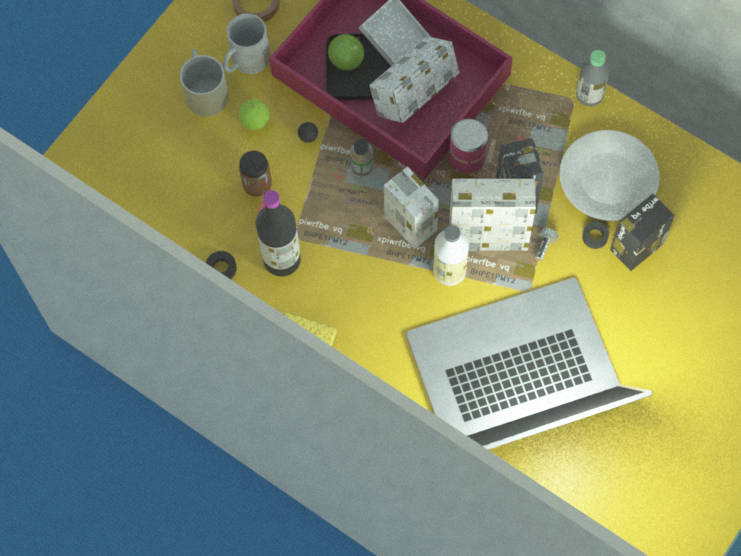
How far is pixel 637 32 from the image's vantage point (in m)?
3.613

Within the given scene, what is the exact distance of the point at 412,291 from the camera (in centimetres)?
332.3

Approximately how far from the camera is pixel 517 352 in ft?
10.693

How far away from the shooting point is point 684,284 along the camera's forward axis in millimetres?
3319

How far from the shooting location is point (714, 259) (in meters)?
3.337

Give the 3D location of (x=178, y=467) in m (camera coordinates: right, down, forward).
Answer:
(-0.450, 0.443, 3.918)

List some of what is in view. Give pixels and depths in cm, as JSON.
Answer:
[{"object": "box", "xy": [493, 212], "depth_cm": 317.4}, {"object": "can", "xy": [468, 145], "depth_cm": 331.6}]

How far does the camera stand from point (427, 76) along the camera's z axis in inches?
133.29

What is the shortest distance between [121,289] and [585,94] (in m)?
1.028

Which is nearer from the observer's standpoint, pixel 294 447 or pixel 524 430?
pixel 524 430

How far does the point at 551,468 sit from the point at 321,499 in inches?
26.96

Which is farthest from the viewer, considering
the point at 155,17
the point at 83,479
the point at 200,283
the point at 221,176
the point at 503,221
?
the point at 155,17

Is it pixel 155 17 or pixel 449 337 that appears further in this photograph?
pixel 155 17

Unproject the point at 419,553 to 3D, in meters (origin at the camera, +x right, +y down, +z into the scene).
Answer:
(0.102, 0.576, 3.502)

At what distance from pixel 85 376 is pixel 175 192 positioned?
2.539 feet

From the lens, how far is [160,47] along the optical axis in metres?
3.534

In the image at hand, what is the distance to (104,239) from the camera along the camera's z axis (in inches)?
114.92

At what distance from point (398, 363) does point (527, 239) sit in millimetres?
352
